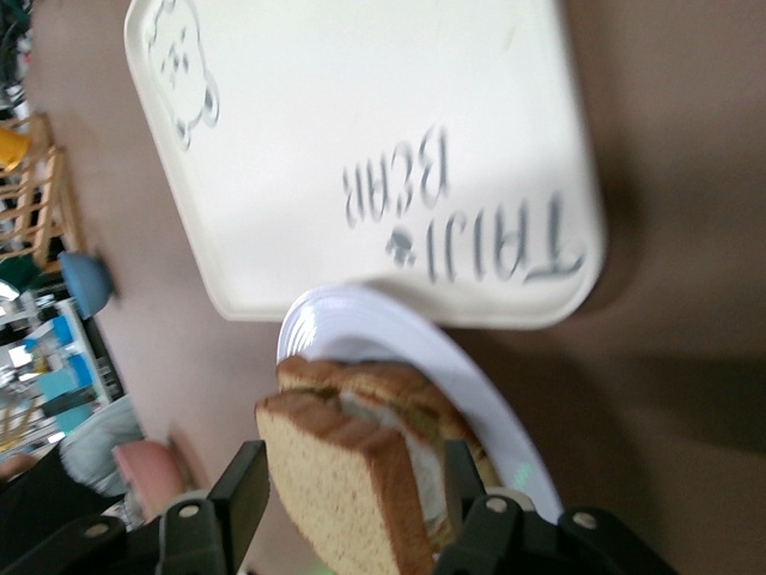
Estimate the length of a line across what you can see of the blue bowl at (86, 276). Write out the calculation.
Actual size ≈ 11.7 cm
Edges: (73, 253), (101, 309)
Size in pixels = sqrt((101 - 73)^2 + (309 - 253)^2) = 63 px
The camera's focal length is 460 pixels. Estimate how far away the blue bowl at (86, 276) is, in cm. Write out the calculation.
Depth = focal length * actual size / size in pixels = 460 * 11.7 / 63 = 85.4 cm
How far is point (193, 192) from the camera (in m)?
0.417
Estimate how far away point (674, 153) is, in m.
0.137
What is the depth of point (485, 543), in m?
0.094
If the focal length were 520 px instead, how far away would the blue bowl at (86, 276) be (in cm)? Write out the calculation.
Depth = focal length * actual size / size in pixels = 520 * 11.7 / 63 = 96.6 cm
